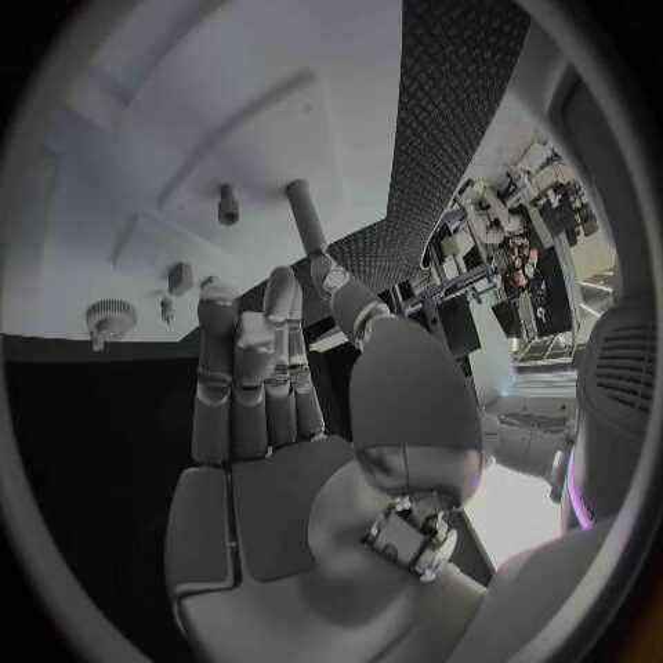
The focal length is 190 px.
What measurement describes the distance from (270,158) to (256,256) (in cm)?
10.3

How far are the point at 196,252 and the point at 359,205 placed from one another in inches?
6.30

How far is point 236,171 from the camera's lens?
88 millimetres

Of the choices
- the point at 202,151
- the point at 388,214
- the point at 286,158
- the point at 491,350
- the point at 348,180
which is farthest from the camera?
the point at 491,350

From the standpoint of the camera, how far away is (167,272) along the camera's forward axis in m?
0.129

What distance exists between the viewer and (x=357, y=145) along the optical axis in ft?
0.348

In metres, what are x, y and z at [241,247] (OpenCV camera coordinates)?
(-0.082, -0.062, 0.158)

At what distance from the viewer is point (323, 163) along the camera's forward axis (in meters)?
0.111

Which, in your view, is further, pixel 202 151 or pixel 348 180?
pixel 348 180

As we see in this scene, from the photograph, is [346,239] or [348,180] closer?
[348,180]

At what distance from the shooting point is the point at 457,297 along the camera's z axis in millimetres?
994

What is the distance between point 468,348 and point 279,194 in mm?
1221

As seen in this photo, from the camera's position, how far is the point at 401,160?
13.4 cm

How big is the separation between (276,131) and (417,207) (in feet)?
0.687

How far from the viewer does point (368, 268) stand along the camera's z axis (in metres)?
0.360

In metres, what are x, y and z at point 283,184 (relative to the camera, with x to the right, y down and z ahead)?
(-0.031, -0.083, 0.113)

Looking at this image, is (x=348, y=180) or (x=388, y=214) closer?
(x=348, y=180)

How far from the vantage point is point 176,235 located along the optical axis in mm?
104

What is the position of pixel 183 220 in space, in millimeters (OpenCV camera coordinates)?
(-101, -61, 97)

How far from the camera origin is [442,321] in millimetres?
1022

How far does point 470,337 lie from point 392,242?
1.016 meters

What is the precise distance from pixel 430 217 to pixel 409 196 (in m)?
0.088

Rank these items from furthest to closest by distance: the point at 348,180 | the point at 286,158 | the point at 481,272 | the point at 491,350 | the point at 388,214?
1. the point at 491,350
2. the point at 481,272
3. the point at 388,214
4. the point at 348,180
5. the point at 286,158
